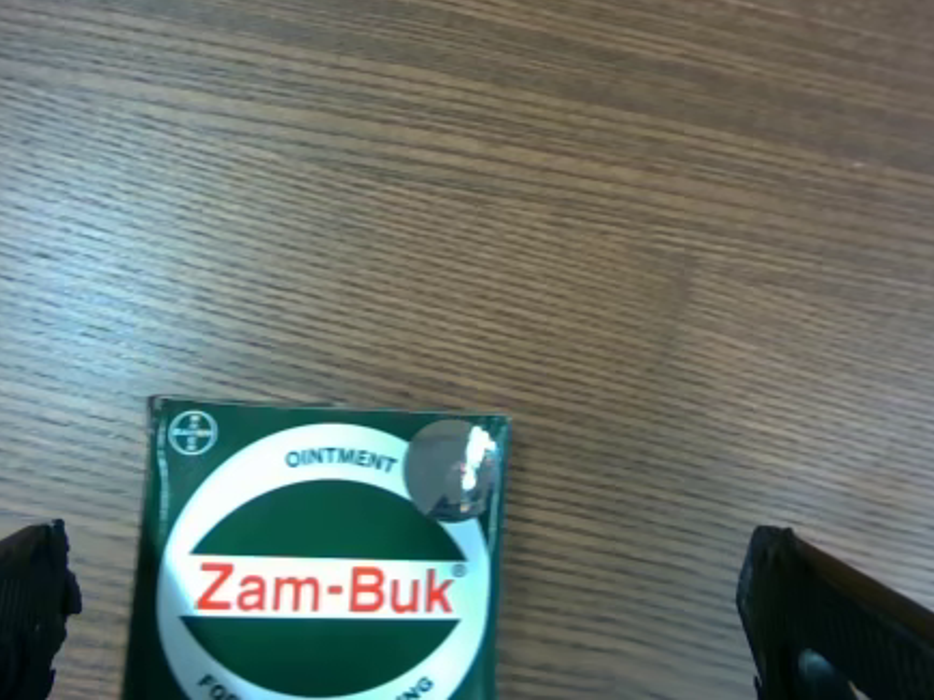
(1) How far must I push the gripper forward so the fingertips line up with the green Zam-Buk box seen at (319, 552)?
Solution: approximately 17 millimetres
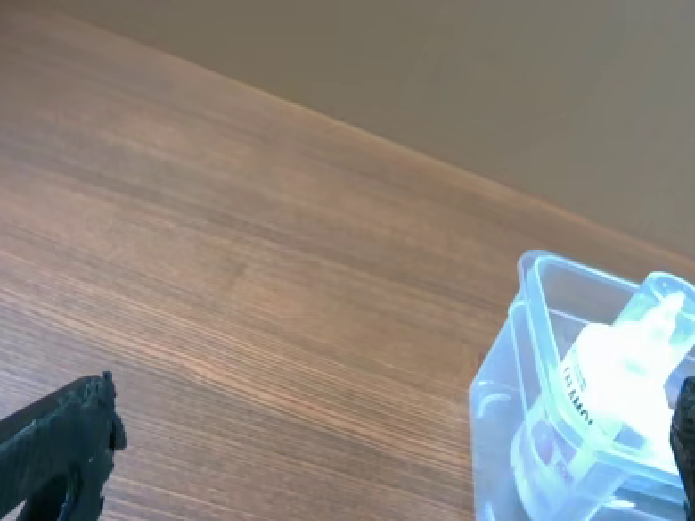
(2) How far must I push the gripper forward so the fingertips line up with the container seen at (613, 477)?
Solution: approximately 76 millimetres
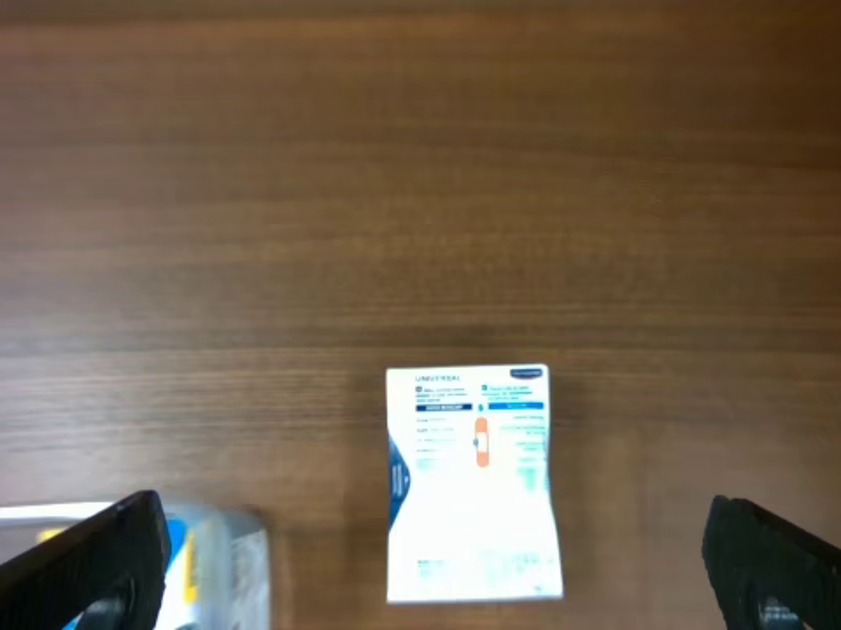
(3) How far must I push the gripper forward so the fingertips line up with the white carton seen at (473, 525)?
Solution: approximately 125 millimetres
